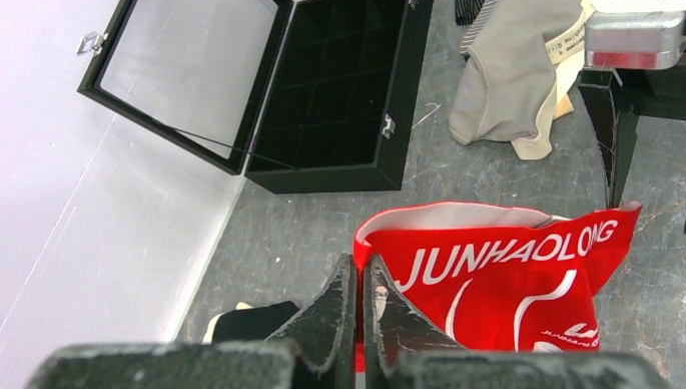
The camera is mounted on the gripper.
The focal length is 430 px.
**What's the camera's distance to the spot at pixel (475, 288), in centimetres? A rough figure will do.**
Roughly 23cm.

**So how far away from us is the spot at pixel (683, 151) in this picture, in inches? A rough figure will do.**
The spot at pixel (683, 151) sits about 17in away.

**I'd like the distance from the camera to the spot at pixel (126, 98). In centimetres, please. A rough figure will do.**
I'd say 59cm.

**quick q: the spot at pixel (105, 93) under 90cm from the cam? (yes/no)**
yes

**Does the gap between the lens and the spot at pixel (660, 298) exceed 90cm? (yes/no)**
no

